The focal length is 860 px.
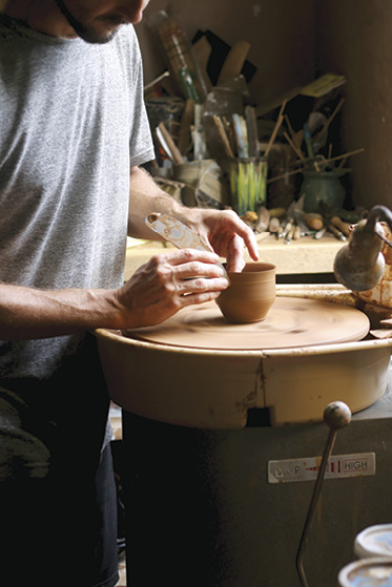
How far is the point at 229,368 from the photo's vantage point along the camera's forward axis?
1.53m

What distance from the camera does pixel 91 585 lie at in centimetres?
208

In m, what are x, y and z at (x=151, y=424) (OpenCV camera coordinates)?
(-0.09, 0.26, 1.70)

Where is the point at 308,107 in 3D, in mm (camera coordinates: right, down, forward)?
(483, -800, 3641)

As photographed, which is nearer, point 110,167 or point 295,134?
point 110,167

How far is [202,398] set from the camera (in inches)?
61.8

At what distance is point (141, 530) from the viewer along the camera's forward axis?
68.4 inches

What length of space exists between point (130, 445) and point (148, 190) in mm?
718

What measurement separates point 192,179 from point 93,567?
65.8 inches

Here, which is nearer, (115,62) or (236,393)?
(236,393)

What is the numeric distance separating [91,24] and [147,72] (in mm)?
2210

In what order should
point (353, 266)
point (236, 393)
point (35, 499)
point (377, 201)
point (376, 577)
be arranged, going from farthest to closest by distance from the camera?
point (377, 201) → point (35, 499) → point (236, 393) → point (353, 266) → point (376, 577)

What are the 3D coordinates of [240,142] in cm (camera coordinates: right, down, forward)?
(17, -59, 330)

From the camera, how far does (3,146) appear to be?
1.71 meters

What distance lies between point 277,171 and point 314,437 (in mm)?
2019

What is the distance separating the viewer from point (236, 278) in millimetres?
1730

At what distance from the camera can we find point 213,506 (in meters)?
1.65

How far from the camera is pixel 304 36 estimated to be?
3.91 meters

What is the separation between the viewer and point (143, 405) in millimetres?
1648

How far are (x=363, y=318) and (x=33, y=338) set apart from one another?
68 cm

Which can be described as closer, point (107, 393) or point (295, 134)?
point (107, 393)

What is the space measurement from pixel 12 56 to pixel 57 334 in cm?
56

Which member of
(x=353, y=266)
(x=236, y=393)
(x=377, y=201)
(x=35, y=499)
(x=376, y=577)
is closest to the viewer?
(x=376, y=577)
